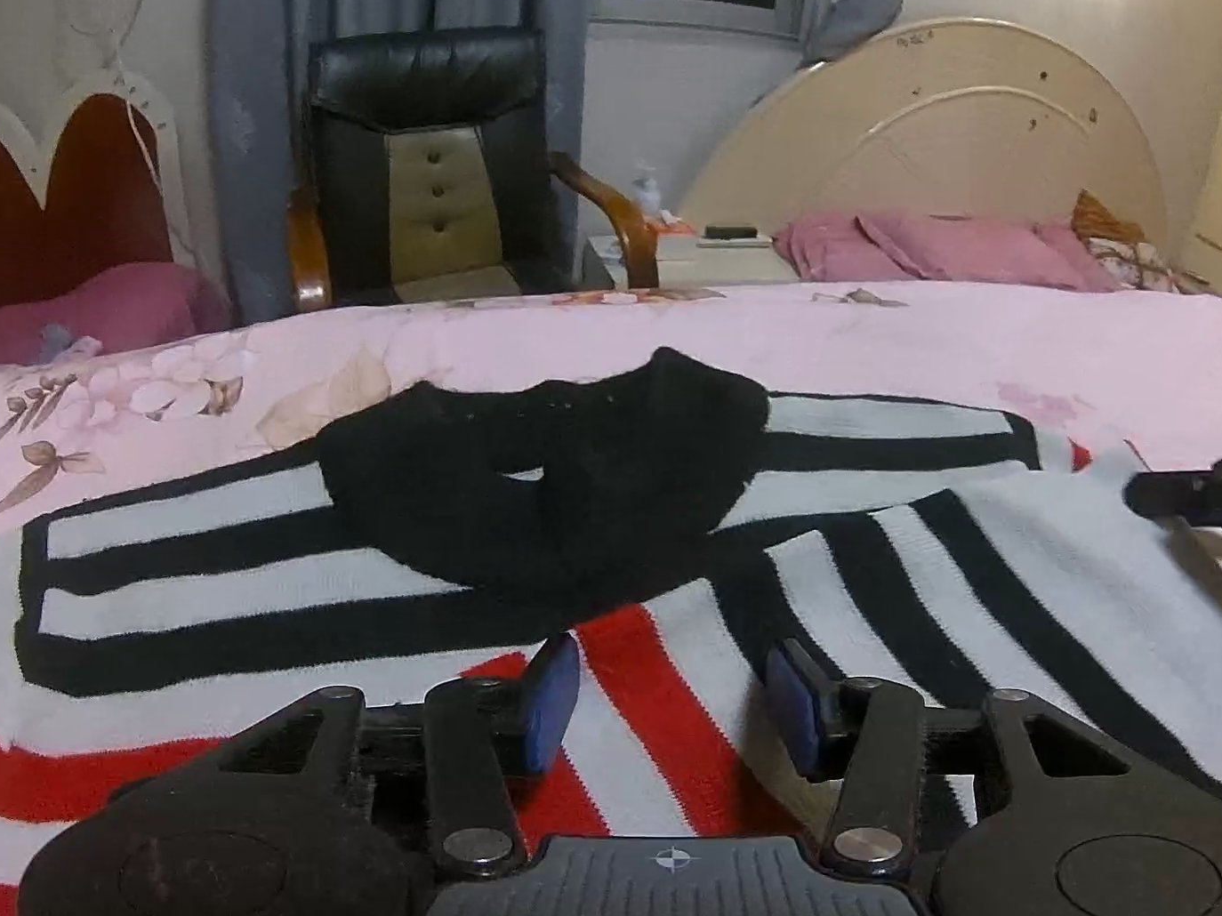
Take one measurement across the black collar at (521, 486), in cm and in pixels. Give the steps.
Real size ≈ 13.9 cm
Edge pixels: (338, 512), (759, 453)
Apparent size = √((759 − 338)² + (512 − 453)²) = 425 px
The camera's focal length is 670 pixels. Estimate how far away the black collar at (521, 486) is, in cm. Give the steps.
Distance = focal length × real size / apparent size = 670 × 13.9 / 425 = 21.9 cm
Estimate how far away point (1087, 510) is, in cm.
20.4
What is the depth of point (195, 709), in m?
0.127
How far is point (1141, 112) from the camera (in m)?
1.573
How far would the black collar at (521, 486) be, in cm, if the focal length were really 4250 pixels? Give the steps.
Distance = focal length × real size / apparent size = 4250 × 13.9 / 425 = 139.0 cm
